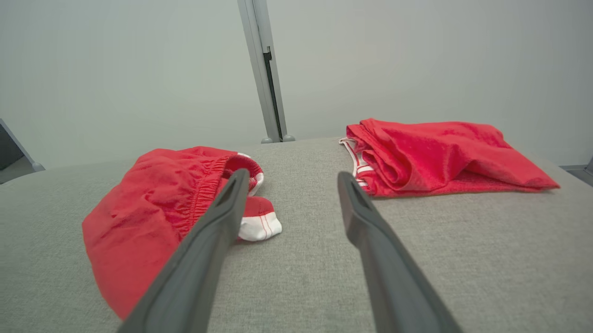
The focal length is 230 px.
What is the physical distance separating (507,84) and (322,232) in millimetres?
709

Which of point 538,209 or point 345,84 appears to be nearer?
point 538,209

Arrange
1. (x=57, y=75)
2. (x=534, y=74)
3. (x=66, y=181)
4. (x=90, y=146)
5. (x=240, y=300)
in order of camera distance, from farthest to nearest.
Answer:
(x=90, y=146) → (x=57, y=75) → (x=534, y=74) → (x=66, y=181) → (x=240, y=300)

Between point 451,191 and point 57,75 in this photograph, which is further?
point 57,75

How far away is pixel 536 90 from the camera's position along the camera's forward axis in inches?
22.79

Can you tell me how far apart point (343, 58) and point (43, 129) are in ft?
3.46

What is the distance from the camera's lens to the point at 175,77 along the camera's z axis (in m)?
0.64

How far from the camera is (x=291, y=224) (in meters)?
0.23

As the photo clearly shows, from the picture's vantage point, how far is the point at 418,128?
0.31m

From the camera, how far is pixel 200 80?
0.64 meters

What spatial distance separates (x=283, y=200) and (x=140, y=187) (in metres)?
0.14

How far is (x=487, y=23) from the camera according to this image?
512mm

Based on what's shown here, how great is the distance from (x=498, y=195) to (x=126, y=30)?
0.84 m

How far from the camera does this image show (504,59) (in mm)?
549

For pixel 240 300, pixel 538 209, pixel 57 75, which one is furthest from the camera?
pixel 57 75

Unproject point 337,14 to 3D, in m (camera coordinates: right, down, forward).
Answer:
(0.101, -0.359, 0.533)

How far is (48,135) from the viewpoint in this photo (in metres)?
0.78

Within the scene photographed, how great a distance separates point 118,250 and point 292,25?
0.58 meters

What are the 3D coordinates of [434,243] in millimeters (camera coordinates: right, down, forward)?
(123, 69, 195)

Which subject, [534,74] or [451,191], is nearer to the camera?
[451,191]

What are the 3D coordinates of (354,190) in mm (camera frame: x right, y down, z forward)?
(25, 11, 94)

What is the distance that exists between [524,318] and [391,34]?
59.3cm

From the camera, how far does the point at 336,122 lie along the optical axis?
68.4 centimetres
